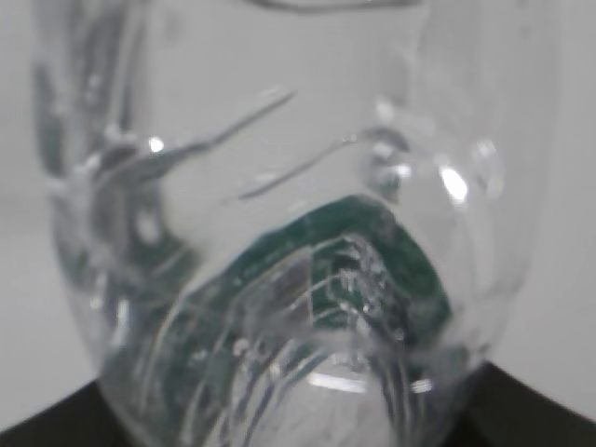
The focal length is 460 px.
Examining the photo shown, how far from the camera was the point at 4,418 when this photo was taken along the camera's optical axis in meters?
0.29

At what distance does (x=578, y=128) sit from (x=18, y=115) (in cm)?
40.5

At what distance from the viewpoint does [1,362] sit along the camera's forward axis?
0.28 meters

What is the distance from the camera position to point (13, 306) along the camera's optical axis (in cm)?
27.3

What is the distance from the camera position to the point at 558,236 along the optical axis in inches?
14.83

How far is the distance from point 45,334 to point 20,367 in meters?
0.02

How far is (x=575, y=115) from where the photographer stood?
385mm

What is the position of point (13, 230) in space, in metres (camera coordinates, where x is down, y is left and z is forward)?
(0.013, 0.160, 0.257)

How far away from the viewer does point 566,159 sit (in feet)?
1.25

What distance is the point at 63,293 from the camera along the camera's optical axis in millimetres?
292

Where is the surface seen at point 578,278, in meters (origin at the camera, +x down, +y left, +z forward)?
(0.058, -0.223, 0.369)

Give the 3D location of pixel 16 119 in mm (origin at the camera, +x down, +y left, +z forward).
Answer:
(-45, 147, 239)

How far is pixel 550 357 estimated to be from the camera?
0.37 m

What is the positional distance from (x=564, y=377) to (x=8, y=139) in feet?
1.36

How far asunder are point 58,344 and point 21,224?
0.09m

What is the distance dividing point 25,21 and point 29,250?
125 millimetres

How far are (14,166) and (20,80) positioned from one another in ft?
0.15

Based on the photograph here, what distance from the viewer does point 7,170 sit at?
0.796 feet
